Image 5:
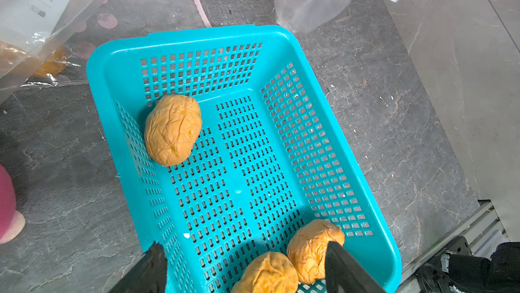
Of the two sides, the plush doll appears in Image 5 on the left.
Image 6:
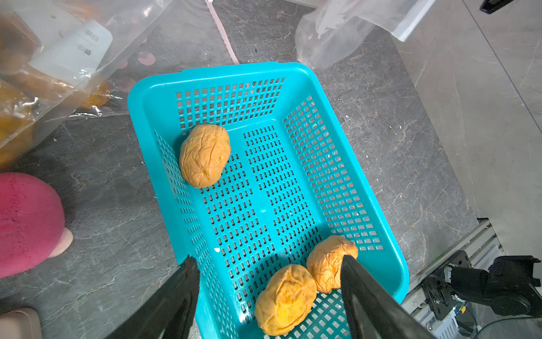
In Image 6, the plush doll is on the left.
